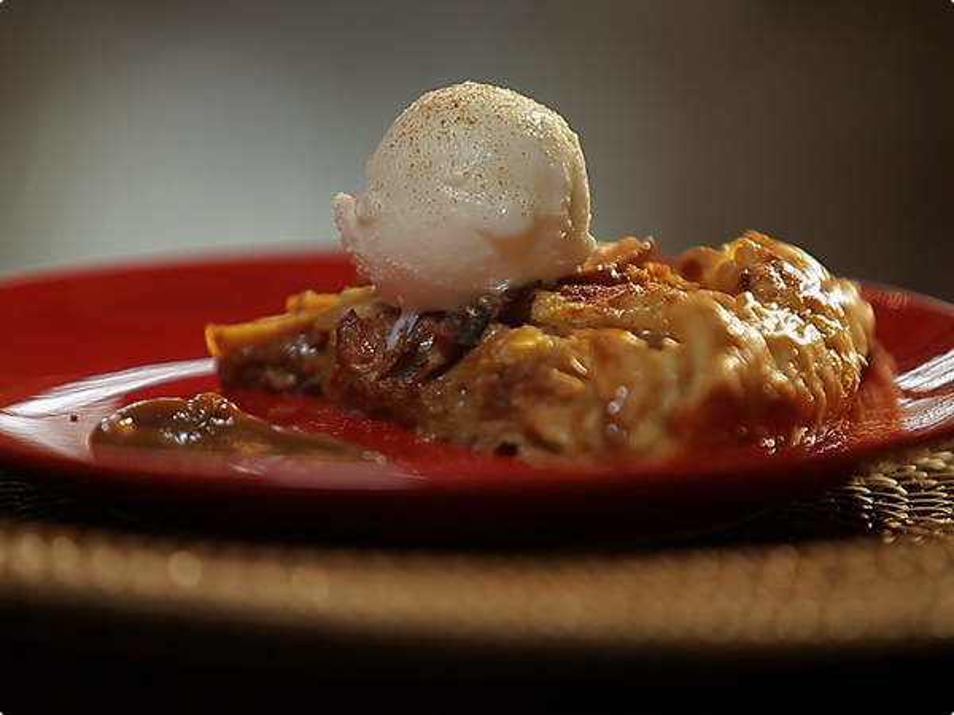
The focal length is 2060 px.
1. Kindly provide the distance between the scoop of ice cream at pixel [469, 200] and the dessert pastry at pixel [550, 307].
About 2.8 cm apart.
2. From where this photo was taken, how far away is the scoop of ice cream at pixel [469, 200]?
Roughly 42.2 cm from the viewpoint.
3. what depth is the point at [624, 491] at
About 34.1 cm.
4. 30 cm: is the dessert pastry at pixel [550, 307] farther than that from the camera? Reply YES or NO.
YES.
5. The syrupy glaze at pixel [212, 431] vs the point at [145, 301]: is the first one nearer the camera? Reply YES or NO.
YES.
